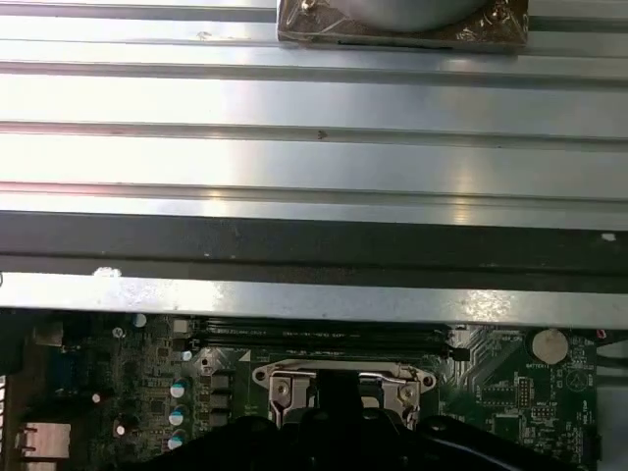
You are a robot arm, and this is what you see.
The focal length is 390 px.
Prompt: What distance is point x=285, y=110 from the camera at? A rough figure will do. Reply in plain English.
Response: Measured from the camera, point x=285, y=110 is 25 cm away.

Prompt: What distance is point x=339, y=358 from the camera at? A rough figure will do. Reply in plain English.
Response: Measured from the camera, point x=339, y=358 is 22 cm away.

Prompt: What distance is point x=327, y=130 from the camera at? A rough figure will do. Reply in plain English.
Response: Measured from the camera, point x=327, y=130 is 25 cm away.

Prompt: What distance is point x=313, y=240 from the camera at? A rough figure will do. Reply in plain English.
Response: Measured from the camera, point x=313, y=240 is 7 cm away.

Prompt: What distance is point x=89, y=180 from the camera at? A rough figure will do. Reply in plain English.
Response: Measured from the camera, point x=89, y=180 is 25 cm away.

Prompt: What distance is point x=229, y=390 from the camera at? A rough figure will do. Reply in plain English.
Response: Measured from the camera, point x=229, y=390 is 22 cm away.

